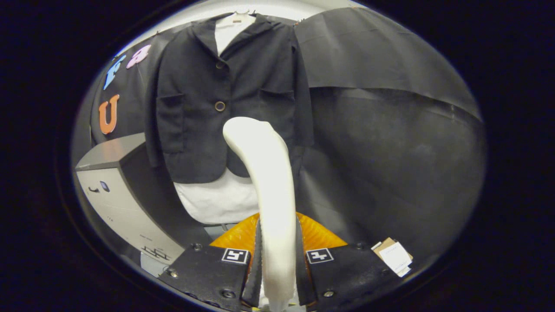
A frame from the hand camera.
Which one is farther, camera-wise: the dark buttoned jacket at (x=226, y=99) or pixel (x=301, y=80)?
Pixel (x=301, y=80).

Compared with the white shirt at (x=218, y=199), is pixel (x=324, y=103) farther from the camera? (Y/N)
Y.

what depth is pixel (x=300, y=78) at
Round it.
34 centimeters.

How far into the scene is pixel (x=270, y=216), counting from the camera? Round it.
11 centimeters.

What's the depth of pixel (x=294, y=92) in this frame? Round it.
34 centimeters.

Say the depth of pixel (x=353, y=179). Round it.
55 centimeters.

